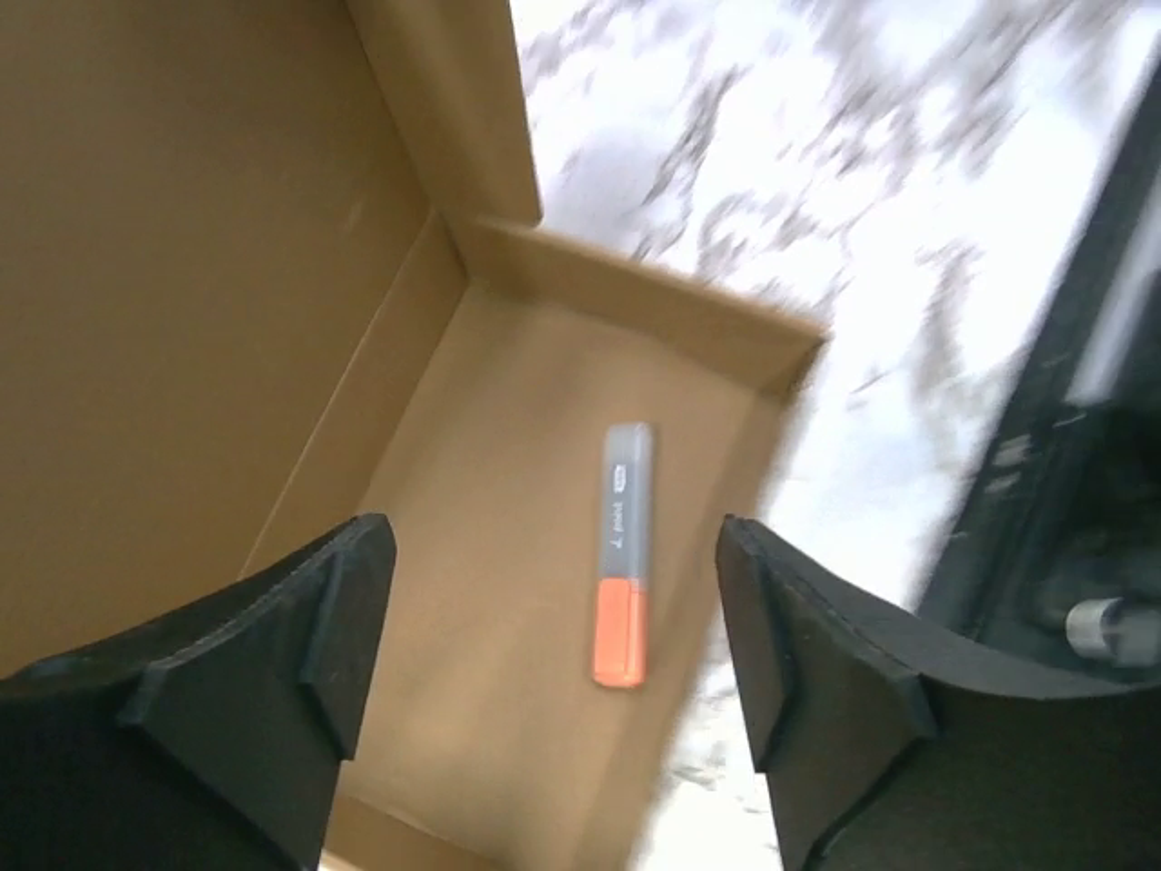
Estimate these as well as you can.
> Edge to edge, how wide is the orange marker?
Approximately 2.2cm
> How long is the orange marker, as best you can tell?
Approximately 11.9cm
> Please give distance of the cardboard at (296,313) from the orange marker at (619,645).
Approximately 18.9cm
